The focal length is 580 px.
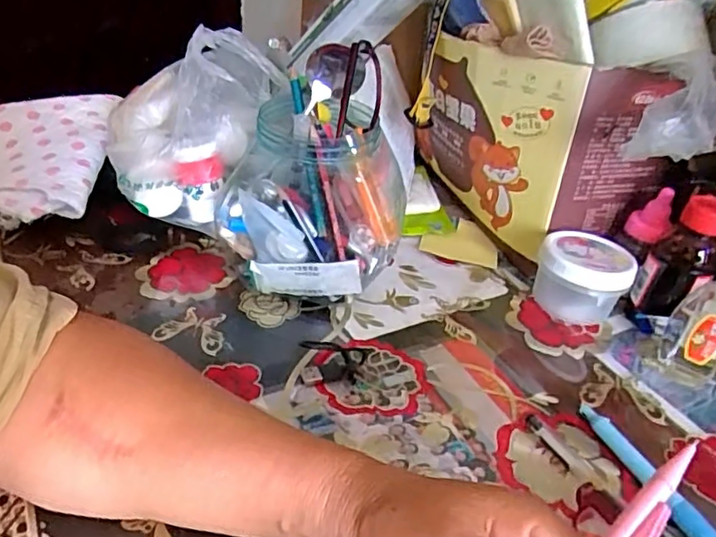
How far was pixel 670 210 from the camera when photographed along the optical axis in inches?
17.88

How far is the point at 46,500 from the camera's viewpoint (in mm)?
286

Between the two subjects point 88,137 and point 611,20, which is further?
point 88,137

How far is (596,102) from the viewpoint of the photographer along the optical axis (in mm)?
434

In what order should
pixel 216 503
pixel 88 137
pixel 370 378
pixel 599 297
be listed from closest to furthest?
pixel 216 503
pixel 370 378
pixel 599 297
pixel 88 137

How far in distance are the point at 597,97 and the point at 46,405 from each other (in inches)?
15.95

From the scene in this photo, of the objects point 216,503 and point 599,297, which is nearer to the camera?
point 216,503

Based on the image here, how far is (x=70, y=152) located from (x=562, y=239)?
16.88 inches

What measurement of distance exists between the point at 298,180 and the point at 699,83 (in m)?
0.265

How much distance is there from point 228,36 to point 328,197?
0.573 ft

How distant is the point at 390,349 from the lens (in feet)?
1.398

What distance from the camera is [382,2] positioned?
509 mm

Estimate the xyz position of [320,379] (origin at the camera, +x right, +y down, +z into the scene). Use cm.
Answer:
(-2.6, 7.4, 39.2)

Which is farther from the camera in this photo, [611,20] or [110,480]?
[611,20]

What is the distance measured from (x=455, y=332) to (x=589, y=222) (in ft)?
0.499

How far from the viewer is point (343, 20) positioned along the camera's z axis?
0.541m

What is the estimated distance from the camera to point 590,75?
1.397 feet

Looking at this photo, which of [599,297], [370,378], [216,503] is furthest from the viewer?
[599,297]

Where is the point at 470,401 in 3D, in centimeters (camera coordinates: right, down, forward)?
(7.2, 8.6, 39.6)

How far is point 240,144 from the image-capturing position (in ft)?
1.622

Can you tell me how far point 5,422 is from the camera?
10.52 inches

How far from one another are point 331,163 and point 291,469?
208mm

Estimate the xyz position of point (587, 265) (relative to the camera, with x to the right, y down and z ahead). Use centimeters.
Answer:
(16.7, -0.3, 44.9)
